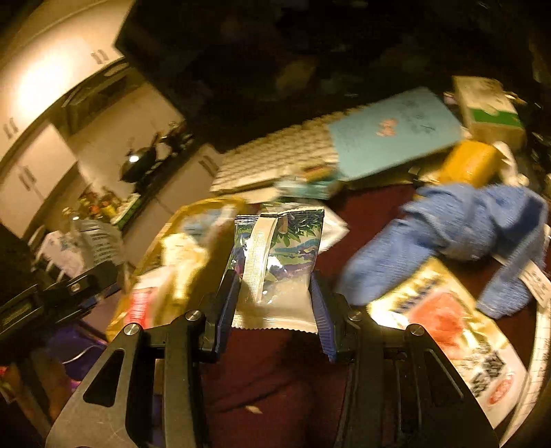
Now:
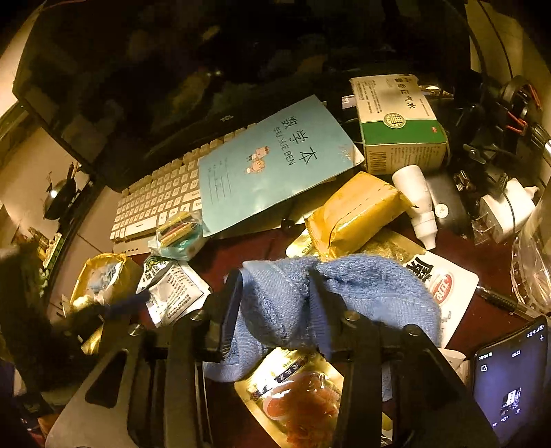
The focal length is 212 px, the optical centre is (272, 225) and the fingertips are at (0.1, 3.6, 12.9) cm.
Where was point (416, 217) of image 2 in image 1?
[508, 179]
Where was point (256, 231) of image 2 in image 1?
[383, 185]
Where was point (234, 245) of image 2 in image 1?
[366, 193]
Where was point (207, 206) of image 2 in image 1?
[344, 157]
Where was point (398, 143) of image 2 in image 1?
[493, 124]
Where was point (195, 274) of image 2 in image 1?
[331, 212]
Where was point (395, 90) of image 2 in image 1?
[486, 89]
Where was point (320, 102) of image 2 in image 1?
[431, 93]
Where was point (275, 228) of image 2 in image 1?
[403, 182]
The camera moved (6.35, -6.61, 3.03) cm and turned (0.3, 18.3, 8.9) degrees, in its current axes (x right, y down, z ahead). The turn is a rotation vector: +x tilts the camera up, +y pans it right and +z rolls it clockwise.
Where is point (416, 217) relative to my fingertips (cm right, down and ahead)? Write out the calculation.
Same point in image 1: (508, 179)
Lens distortion: too large to triangulate
Depth by eye: about 12.7 cm
Right of the camera: about 10.4 cm
Down from the camera: about -0.5 cm
Offset = (right, down, depth) - fingertips = (10.4, -0.5, 12.7) - (0.1, 3.6, 12.9) = (10.3, -4.1, -0.2) cm
Is that point where the fingertips would close? no
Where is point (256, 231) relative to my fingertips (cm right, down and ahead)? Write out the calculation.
Same point in image 1: (383, 185)
Lens distortion: too large to triangulate
Depth by eye: about 21.3 cm
Right of the camera = (x - centre x) * depth / focal length = (256 - 272) * 21.3 / 212 = -1.6 cm
Down from the camera = (y - centre y) * depth / focal length = (231 - 225) * 21.3 / 212 = 0.6 cm
Offset = (right, down, depth) - fingertips = (-1.6, 0.6, 21.3) - (0.1, 3.6, 12.9) = (-1.7, -3.0, 8.4) cm
Is that point where the fingertips would close? no
